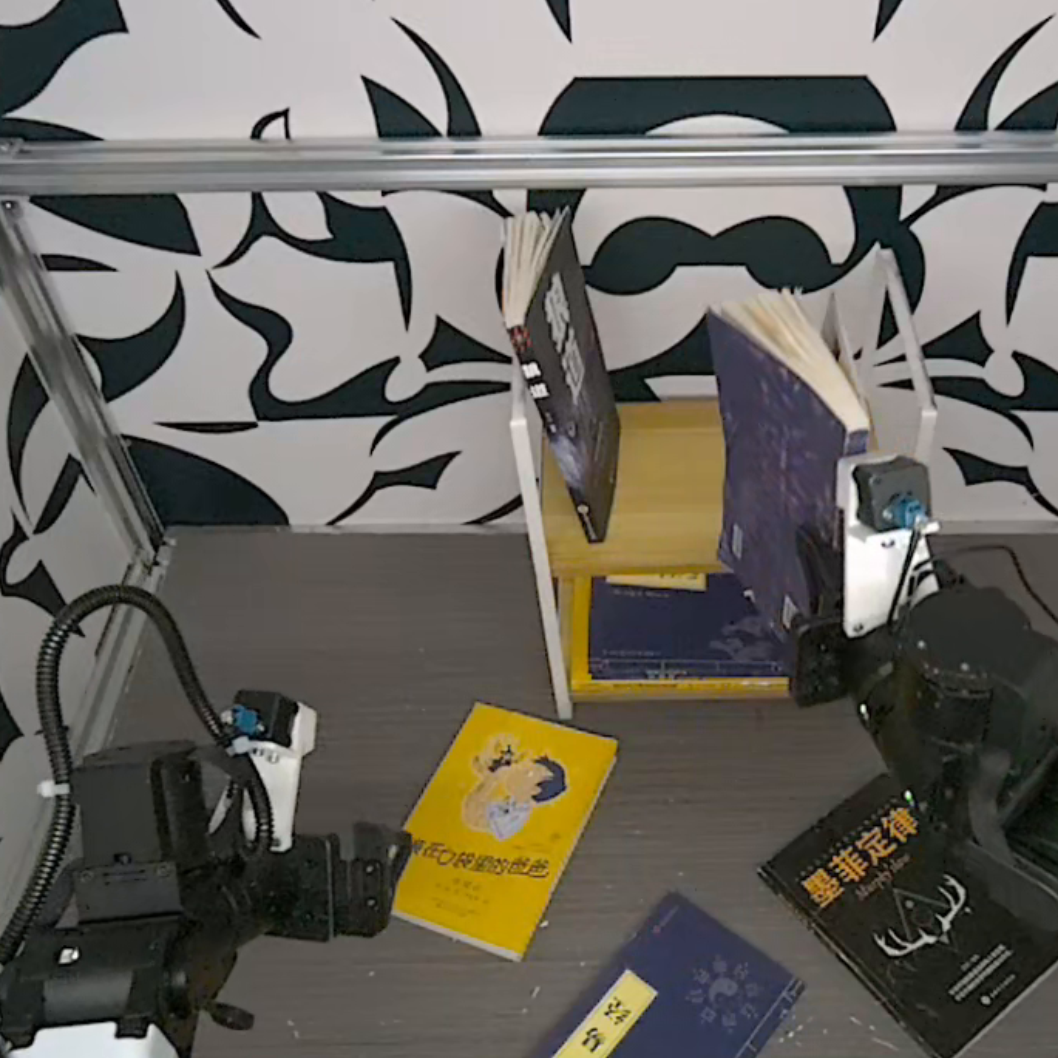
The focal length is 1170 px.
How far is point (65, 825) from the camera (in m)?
0.58
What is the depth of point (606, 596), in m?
1.08
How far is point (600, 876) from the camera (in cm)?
98.3
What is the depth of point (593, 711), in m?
1.08
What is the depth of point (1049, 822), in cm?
52.6
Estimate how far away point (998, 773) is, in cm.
51.7
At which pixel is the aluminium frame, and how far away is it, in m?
(19, 167), 0.951 m
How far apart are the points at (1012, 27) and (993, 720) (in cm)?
65.1
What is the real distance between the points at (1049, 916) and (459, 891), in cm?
55.7
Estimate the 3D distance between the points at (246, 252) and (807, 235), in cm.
49.6
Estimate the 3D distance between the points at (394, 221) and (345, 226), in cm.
4.4
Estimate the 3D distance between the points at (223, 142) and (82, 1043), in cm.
75.5
